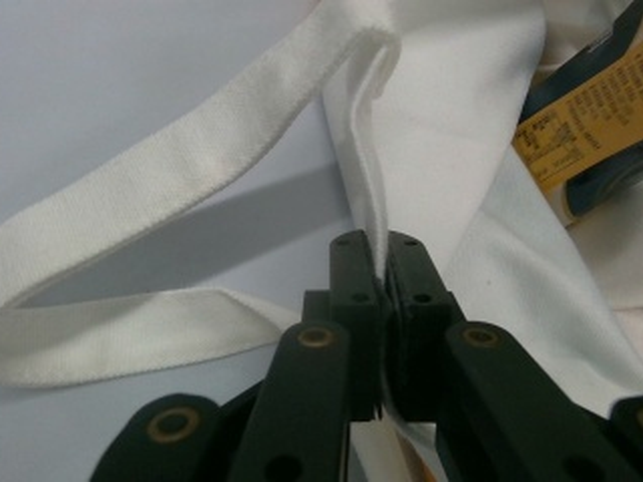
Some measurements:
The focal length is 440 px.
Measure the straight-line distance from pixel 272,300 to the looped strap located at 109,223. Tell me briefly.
About 7.2 cm, straight-line.
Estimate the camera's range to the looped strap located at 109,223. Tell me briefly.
Approximately 9.5 cm.
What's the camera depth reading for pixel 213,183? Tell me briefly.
Maybe 9.7 cm.
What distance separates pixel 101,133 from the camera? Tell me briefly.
About 15.6 cm.
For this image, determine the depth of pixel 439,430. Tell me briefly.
About 7.7 cm.
